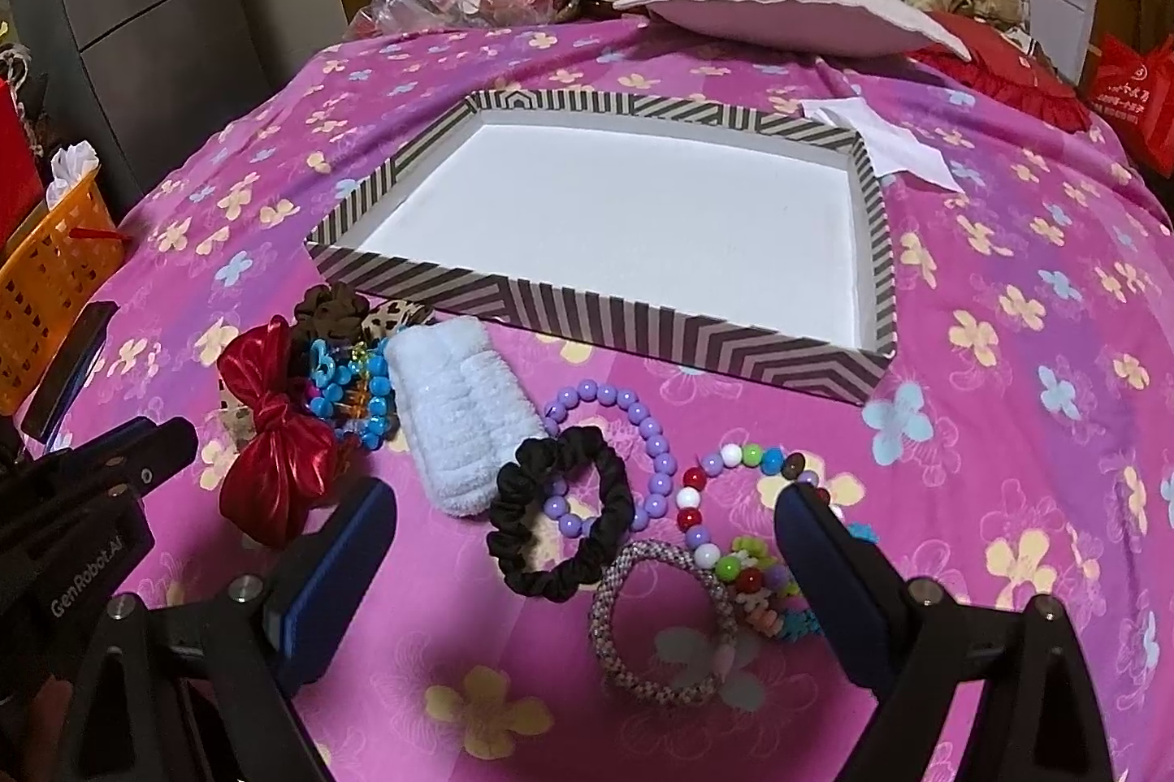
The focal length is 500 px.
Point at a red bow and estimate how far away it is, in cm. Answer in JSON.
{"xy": [284, 470], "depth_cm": 18.7}
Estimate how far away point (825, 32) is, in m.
0.454
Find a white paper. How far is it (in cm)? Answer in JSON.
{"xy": [894, 148], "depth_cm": 32.6}
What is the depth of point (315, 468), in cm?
18.6
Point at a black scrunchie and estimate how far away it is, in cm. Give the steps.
Position in the image: (542, 459)
Opposite edges: (488, 536), (632, 496)
Size in the image = √((632 − 488)² + (536 − 496)²) = 149 px
Actual size ≈ 5.5 cm
Depth = focal length × actual size ÷ size in the image = 500 × 5.5 ÷ 149 = 18.5 cm
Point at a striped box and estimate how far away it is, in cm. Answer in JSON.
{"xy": [749, 352], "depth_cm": 20.7}
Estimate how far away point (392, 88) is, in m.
0.569
